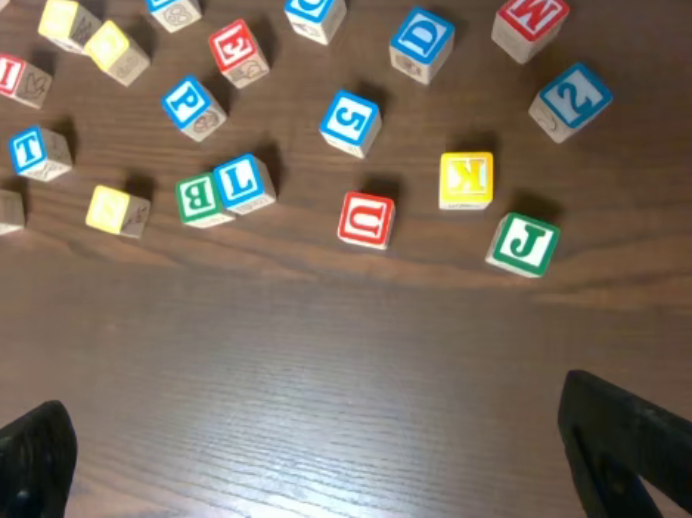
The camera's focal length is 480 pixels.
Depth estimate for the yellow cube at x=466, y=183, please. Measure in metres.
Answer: 0.286
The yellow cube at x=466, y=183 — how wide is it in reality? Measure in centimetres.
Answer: 3.0
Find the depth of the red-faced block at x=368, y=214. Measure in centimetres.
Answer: 30.0
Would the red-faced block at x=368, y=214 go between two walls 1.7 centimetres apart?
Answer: nope
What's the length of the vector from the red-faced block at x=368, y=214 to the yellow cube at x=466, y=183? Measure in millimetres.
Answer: 62
